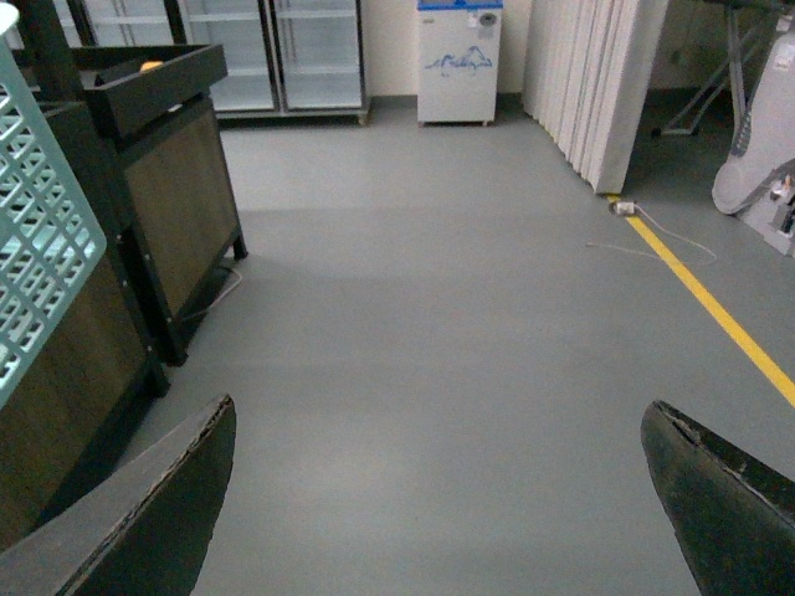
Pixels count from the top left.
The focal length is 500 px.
How far is the basket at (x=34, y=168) displaced sideways from the gripper fingers? (in inches)
Approximately 11.9 in left.
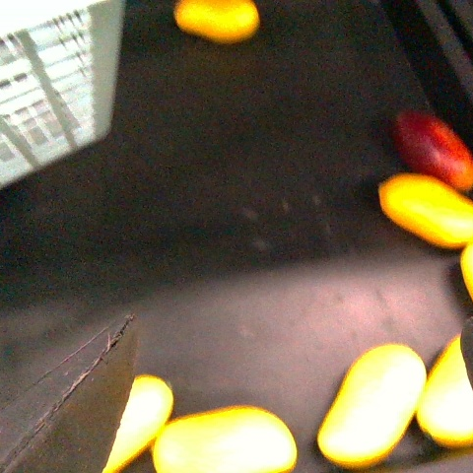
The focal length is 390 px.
How far is the yellow fruit at (x=372, y=409) displaced sideways from the gripper fingers? (in inches)
Approximately 3.3 in right.
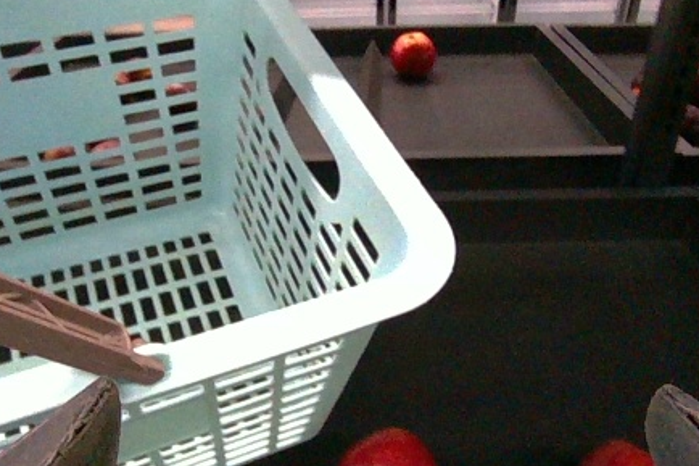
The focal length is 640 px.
How far is the basket at (x=81, y=133) displaced sideways from the gripper fingers? (in inches)
Approximately 6.9 in left.
